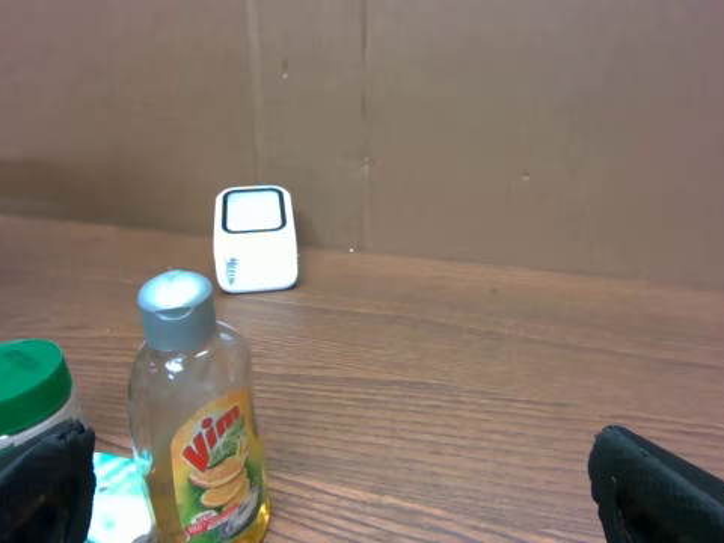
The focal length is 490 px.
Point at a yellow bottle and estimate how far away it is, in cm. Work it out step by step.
Location: (198, 450)
Edges: (130, 417), (252, 401)
Span in pixels = √((252 − 130)² + (417 − 401)²) = 123 px
Actual span ≈ 5.6 cm
Depth = focal length × actual span ÷ span in pixels = 490 × 5.6 ÷ 123 = 22.3 cm
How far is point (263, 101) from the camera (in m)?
0.613
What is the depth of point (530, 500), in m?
0.305
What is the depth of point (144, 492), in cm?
27.4
